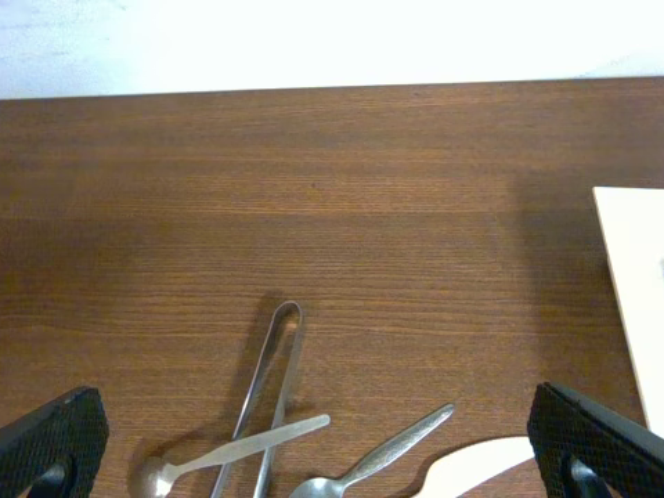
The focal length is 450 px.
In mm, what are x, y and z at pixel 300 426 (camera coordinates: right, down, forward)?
(-21, 118, 297)

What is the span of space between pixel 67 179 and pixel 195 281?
172 millimetres

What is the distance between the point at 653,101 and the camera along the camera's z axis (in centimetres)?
42.1

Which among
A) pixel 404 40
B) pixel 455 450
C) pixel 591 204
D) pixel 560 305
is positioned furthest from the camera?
pixel 404 40

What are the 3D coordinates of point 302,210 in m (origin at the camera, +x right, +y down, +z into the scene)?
(-0.025, -0.032, 0.380)

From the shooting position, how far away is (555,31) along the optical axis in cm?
39.3

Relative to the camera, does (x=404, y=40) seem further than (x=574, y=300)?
Yes

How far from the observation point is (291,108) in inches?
17.13

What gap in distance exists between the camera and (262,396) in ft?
1.017

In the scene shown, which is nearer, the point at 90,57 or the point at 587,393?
the point at 587,393

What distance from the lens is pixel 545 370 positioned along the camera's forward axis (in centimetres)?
31.2

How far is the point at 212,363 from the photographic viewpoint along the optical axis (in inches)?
12.67

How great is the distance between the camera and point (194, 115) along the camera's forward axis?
437 mm

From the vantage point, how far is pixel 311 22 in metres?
0.387

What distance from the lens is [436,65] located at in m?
0.427

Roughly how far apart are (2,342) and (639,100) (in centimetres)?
58.6

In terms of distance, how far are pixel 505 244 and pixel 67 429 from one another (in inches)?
13.21

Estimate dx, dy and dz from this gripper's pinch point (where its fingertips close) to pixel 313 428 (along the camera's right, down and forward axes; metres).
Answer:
(-0.009, 0.085, 0.202)

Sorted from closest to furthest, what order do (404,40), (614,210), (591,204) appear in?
(614,210) → (591,204) → (404,40)

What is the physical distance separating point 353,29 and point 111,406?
358mm

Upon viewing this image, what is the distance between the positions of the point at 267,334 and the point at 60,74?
13.35 inches

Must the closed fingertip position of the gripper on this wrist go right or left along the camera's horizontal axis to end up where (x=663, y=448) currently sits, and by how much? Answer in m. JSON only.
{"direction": "right", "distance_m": 0.052}

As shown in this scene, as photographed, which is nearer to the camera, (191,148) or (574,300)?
(574,300)

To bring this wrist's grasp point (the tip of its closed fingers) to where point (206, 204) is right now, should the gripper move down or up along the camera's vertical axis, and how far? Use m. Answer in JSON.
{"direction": "up", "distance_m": 0.073}

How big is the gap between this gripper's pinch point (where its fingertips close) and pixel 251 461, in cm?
22.6

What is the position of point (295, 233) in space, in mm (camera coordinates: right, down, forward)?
(-30, -13, 370)

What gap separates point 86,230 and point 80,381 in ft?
0.428
